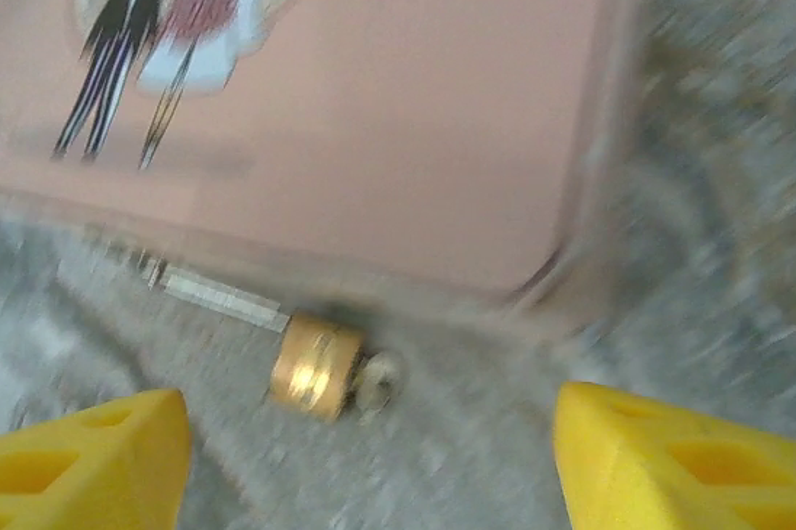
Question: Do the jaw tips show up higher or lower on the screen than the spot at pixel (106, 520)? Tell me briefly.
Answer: In the photo, the jaw tips appear higher than the spot at pixel (106, 520).

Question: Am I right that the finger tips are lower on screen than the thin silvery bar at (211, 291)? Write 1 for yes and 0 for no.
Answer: 1.

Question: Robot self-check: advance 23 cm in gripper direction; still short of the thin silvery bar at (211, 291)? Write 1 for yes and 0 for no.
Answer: 0

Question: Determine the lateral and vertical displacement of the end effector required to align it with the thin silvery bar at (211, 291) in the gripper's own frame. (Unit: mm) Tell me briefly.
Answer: You'd move 64 mm left and 63 mm down.

